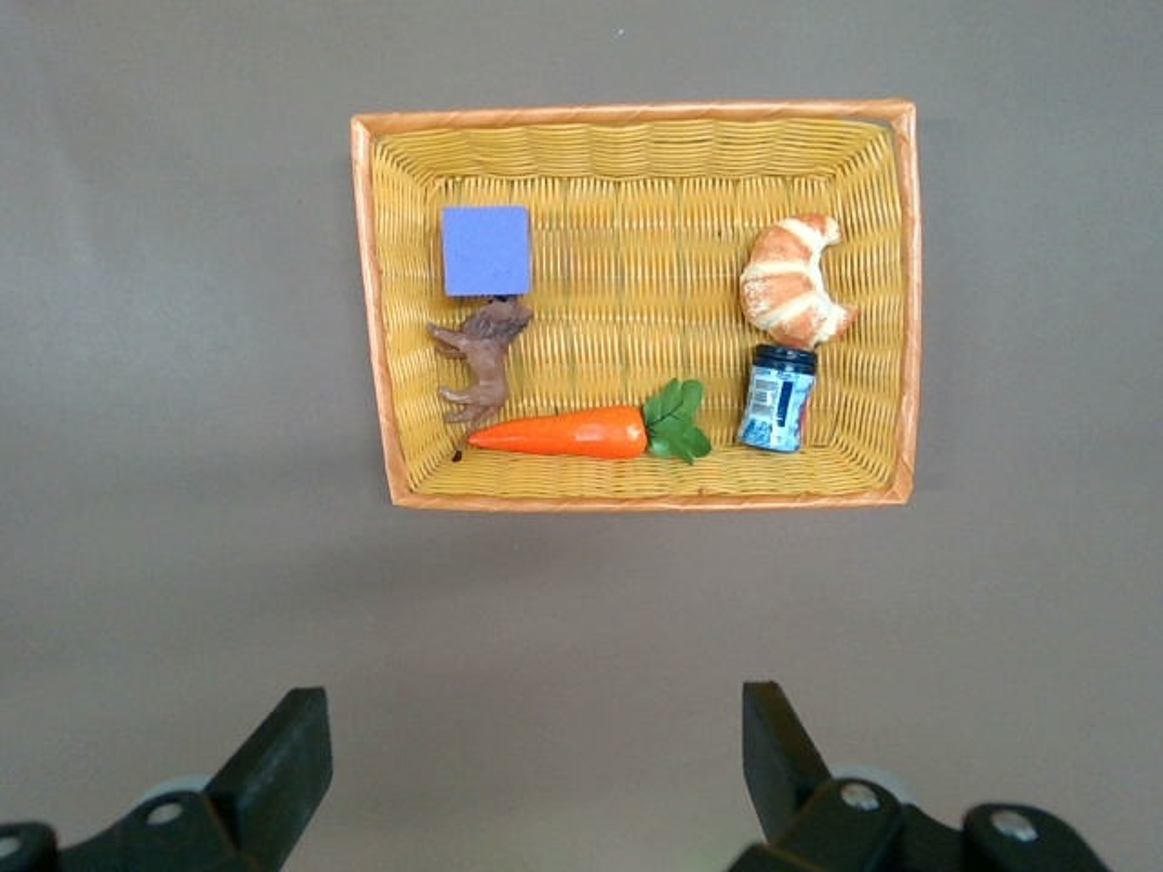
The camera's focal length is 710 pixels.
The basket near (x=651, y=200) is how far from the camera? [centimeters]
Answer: Depth: 54.9 centimeters.
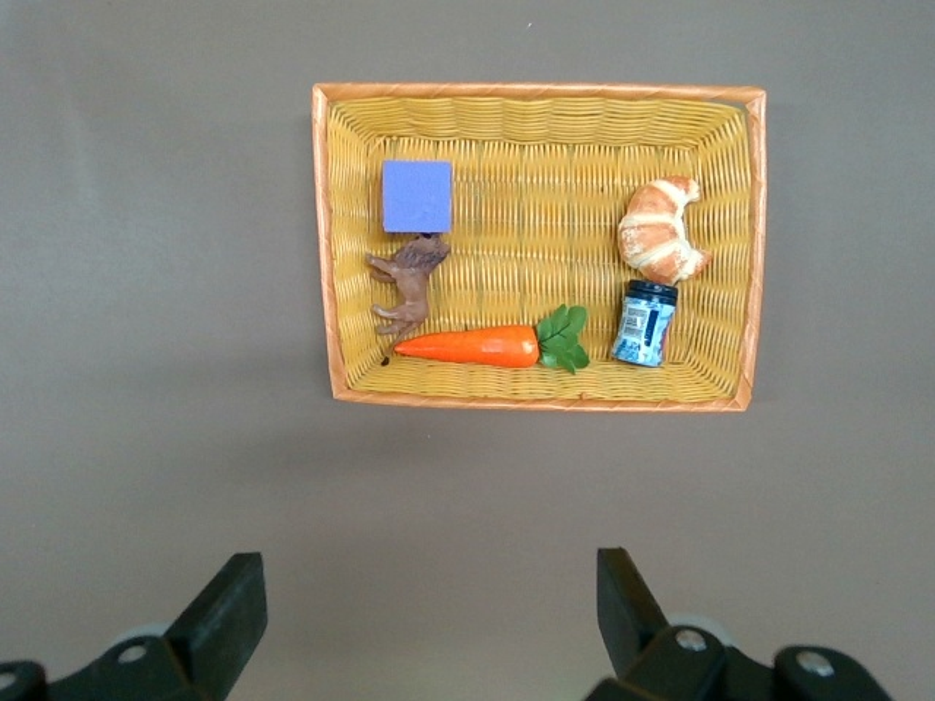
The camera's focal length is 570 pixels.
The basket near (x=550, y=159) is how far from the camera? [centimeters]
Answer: Depth: 54.9 centimeters.
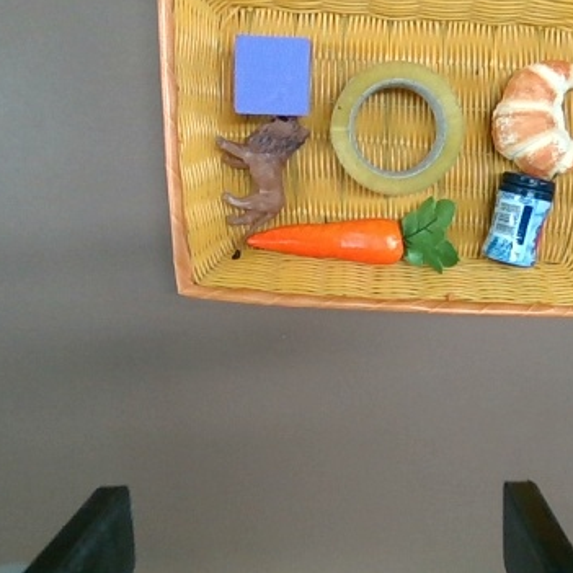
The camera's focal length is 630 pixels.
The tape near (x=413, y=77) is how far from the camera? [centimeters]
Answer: Depth: 53.7 centimeters.
